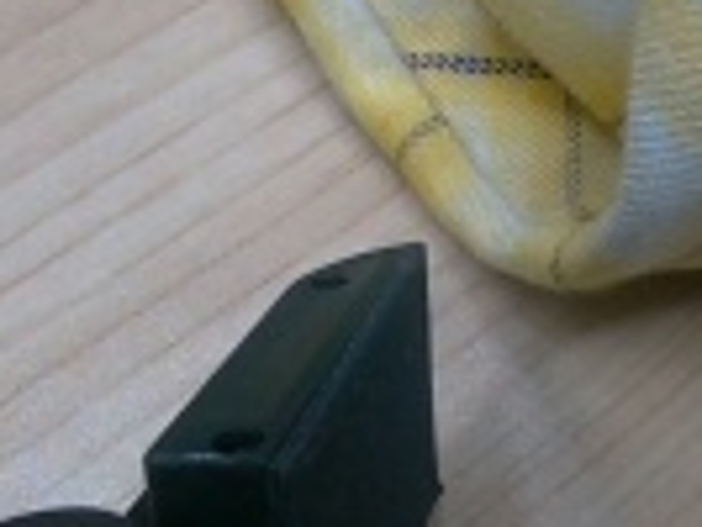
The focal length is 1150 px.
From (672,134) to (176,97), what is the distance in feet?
0.215

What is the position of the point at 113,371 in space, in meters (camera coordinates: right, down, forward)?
(-0.022, 0.011, 0.120)

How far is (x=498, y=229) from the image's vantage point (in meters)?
0.114

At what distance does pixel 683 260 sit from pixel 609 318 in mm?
15

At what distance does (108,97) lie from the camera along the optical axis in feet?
0.455

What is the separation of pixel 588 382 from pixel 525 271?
1.2 cm

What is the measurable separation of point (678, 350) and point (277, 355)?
0.151 ft

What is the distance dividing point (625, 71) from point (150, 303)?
53 millimetres

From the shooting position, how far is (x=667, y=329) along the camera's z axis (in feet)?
0.359

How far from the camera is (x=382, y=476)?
0.270 ft

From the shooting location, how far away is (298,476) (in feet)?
0.226

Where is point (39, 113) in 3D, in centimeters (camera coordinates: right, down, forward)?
(-3.3, -1.6, 13.9)

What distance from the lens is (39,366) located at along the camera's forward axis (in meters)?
0.122

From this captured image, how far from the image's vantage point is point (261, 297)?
121 mm

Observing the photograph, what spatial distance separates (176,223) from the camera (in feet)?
0.420

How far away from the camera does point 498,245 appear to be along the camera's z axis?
11.3 centimetres

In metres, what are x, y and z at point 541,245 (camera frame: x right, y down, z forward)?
(0.018, -0.002, 0.110)

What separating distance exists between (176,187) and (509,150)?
0.036 metres
